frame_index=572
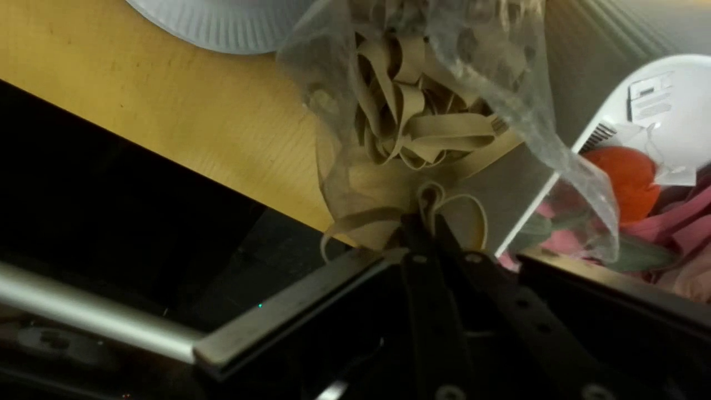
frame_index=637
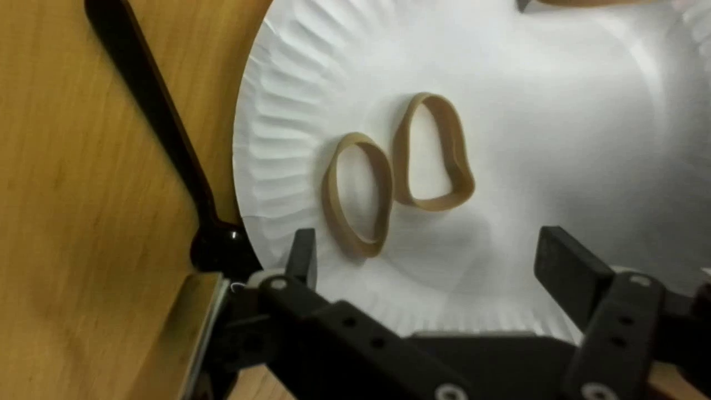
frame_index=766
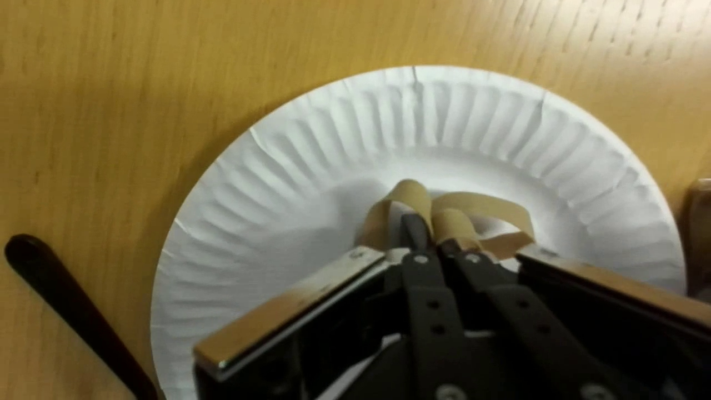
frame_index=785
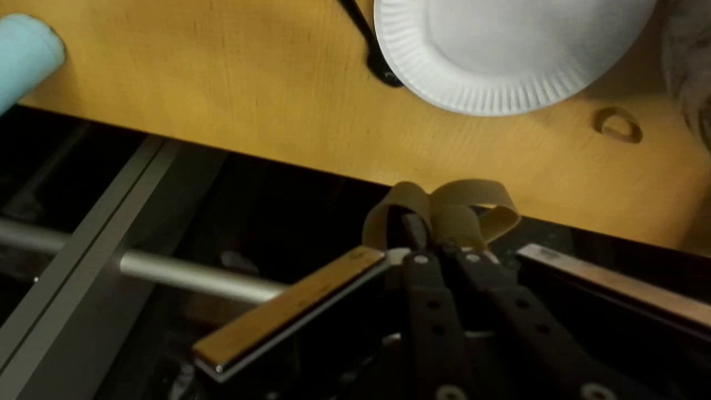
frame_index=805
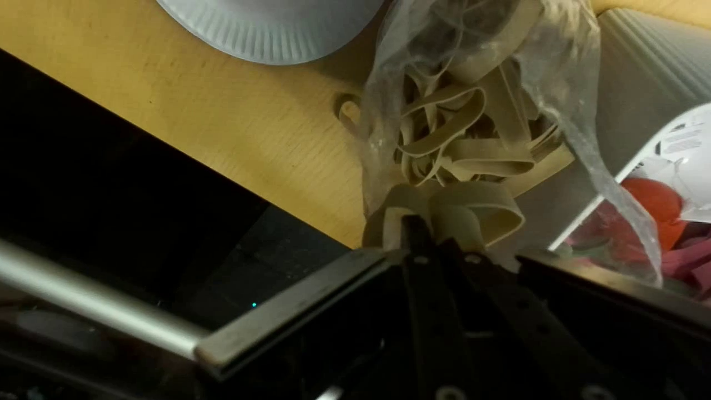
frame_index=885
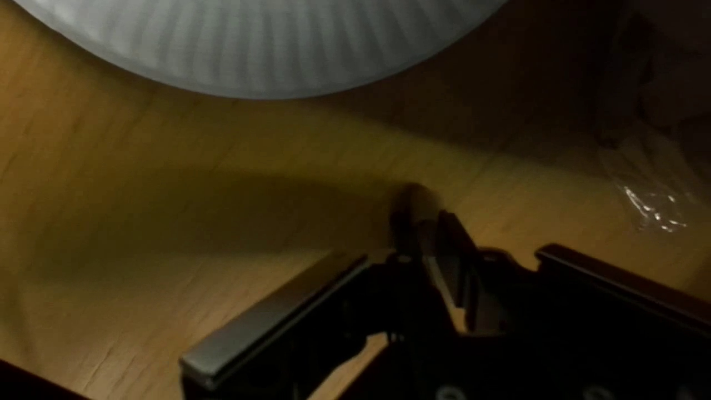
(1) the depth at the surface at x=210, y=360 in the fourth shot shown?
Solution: Estimated at 8.1 cm.
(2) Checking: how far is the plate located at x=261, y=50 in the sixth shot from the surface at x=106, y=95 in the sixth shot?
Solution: 6.5 cm
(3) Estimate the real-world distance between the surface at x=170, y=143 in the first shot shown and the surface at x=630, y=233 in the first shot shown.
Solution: Just about 51.3 cm.
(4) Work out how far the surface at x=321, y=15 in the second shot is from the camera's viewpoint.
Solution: About 15.5 cm.
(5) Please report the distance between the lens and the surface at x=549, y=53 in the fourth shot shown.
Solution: That's 38.3 cm.
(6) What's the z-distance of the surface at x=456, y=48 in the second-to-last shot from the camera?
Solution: Around 19.2 cm.
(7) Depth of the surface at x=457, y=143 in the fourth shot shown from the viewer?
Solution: About 49.1 cm from the camera.
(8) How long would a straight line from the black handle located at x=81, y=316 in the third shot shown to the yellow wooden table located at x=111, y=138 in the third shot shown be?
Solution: They're about 8.1 cm apart.
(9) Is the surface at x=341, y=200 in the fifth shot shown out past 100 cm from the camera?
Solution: No.
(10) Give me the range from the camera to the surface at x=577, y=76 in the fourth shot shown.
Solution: Roughly 38.7 cm from the viewpoint.
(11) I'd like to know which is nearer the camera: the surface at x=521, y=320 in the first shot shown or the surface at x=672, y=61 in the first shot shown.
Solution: Going with the surface at x=521, y=320 in the first shot shown.
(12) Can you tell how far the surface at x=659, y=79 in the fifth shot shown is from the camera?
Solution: 23.1 cm from the camera.
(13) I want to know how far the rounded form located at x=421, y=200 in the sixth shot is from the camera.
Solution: Estimated at 17.2 cm.
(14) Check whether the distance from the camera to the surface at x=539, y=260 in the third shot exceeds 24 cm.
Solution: No.
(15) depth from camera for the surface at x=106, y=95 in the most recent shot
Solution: Looks like 15.5 cm.
